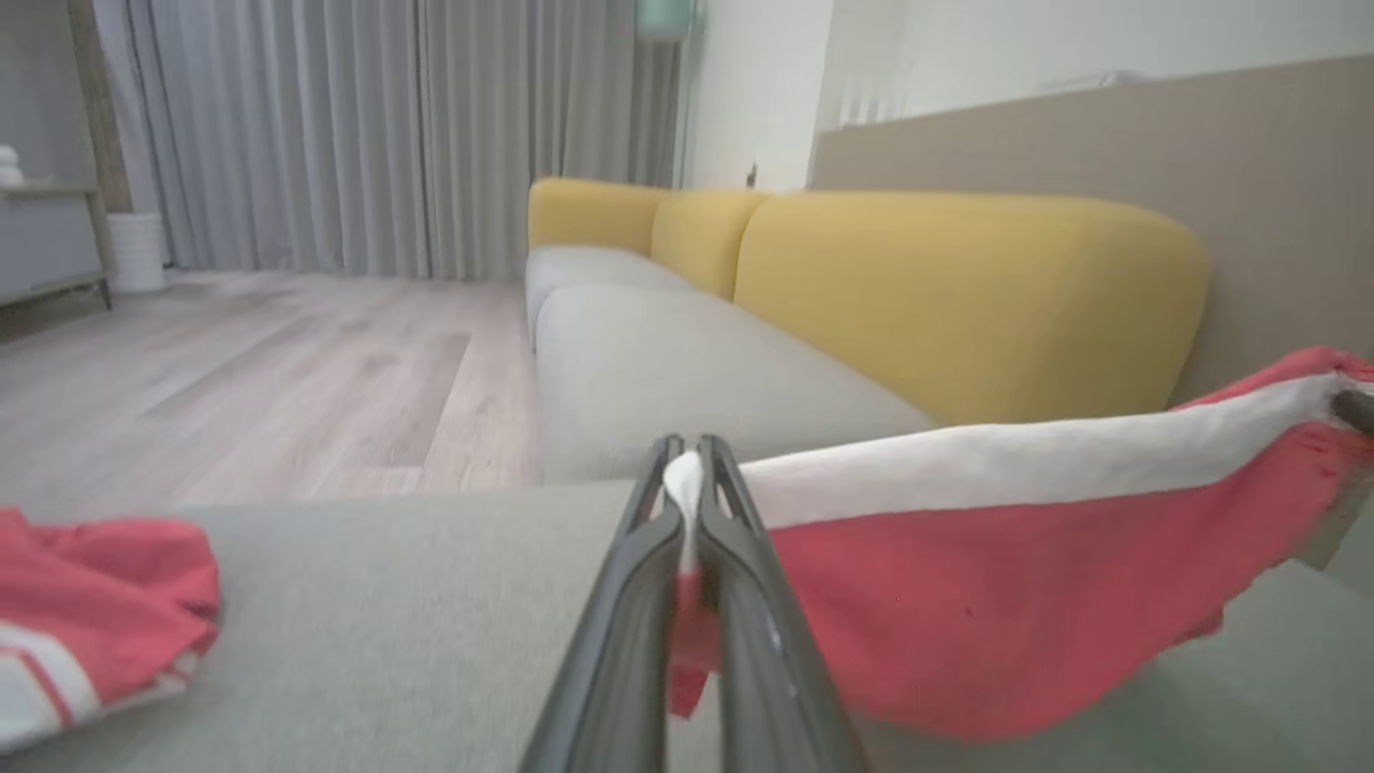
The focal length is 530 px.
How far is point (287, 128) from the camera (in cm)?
290.7
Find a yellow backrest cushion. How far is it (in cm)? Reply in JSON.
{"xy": [1009, 304], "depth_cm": 73.7}
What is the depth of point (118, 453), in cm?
109.5
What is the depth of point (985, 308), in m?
0.77
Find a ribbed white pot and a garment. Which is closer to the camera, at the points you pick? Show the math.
Ribbed white pot: at (135, 229), depth ≈ 223.4 cm
Garment: at (112, 581), depth ≈ 22.8 cm
Comparison: 22.8 < 223.4
Closer: garment
